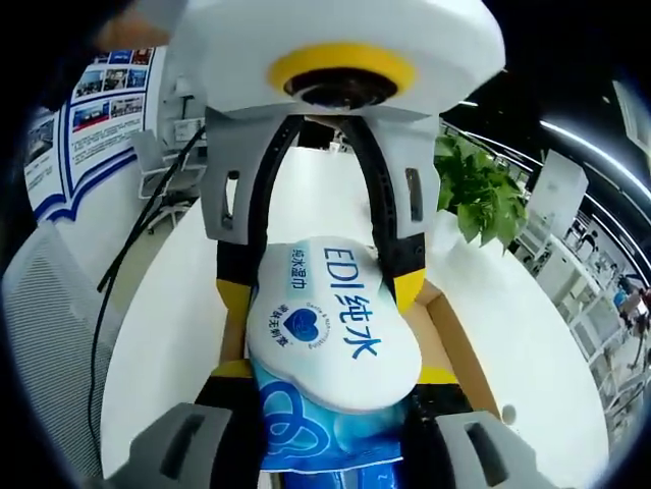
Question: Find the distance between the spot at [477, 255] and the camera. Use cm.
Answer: Around 57.5cm.

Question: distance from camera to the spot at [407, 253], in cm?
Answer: Around 10.0cm.

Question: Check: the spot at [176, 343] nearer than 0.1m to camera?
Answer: No.

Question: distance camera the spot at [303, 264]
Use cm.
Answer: Around 11.0cm.

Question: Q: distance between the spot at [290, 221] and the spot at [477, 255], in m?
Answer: Around 0.585m.

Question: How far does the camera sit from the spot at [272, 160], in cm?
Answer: Around 8.4cm.

